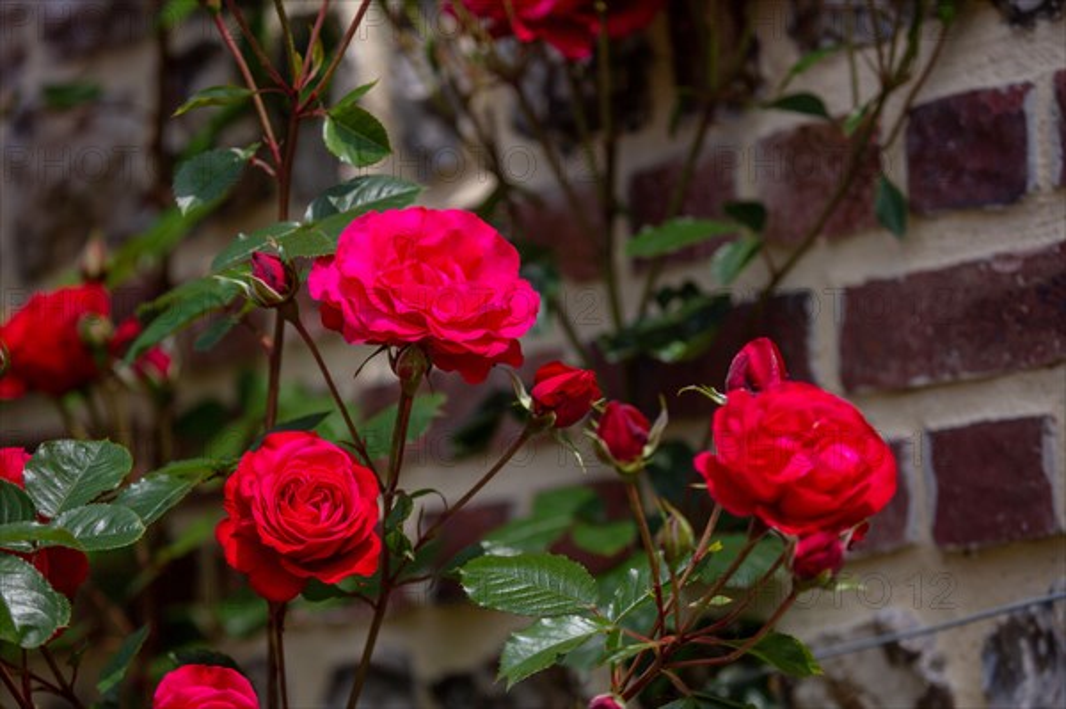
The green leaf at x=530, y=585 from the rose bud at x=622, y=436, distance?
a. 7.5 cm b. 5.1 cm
a
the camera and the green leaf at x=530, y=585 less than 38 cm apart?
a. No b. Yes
a
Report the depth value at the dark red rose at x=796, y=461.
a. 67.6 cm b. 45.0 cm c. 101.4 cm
a
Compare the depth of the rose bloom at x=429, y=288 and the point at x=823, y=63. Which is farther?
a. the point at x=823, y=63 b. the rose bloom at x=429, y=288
a
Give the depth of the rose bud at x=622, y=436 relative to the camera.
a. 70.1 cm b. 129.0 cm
a
